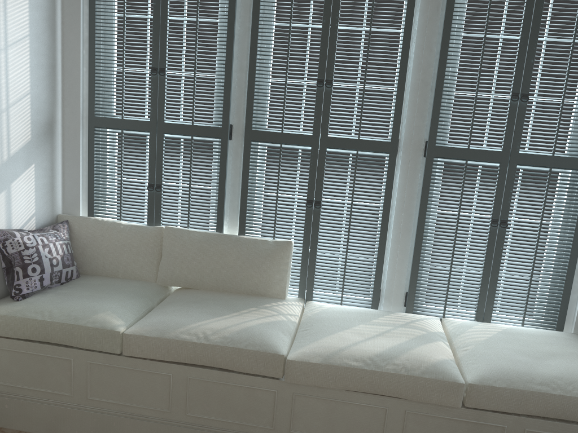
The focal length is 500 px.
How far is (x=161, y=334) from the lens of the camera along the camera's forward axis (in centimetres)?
234

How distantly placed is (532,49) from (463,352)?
5.15 feet

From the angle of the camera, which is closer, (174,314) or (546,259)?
(174,314)

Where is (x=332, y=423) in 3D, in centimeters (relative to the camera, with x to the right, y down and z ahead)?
(20, 94, 228)

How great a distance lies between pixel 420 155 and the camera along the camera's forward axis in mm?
2785

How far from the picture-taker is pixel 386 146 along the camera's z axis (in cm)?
275

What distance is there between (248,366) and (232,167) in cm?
120

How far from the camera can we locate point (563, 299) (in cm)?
275

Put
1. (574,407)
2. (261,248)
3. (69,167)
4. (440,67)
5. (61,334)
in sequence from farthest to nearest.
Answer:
(69,167), (261,248), (440,67), (61,334), (574,407)

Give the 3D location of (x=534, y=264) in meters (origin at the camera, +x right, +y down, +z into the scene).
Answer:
(1.34, 0.26, 2.74)

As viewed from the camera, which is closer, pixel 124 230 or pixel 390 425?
pixel 390 425

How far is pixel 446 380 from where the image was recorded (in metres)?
2.13

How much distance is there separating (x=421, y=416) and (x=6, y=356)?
2009 mm

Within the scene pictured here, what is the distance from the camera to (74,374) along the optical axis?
2.43m

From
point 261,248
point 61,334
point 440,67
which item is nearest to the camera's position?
point 61,334

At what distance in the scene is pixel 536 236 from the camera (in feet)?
8.94

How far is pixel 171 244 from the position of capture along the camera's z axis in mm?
2932

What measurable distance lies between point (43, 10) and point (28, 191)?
3.27 ft

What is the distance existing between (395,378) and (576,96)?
1706mm

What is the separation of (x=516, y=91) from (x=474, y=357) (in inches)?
54.1

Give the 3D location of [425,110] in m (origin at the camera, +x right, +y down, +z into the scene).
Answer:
(0.75, -0.58, 2.74)

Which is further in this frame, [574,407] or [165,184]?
[165,184]

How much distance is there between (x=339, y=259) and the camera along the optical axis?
9.56ft
